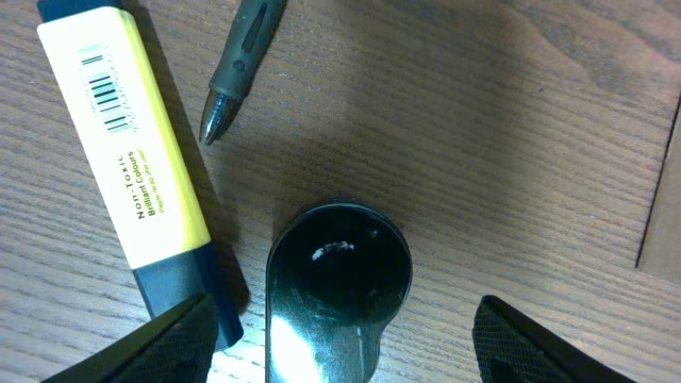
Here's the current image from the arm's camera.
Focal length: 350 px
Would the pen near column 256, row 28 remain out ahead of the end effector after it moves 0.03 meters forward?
Yes.
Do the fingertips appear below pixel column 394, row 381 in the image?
No.
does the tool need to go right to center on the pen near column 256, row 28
No.
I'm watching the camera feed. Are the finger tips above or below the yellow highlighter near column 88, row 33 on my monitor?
Below.
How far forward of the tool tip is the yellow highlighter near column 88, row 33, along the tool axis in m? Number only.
0.036
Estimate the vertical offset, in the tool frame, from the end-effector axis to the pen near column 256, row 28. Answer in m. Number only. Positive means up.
0.071
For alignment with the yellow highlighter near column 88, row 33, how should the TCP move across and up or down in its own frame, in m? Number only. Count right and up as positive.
[-0.071, 0.070]
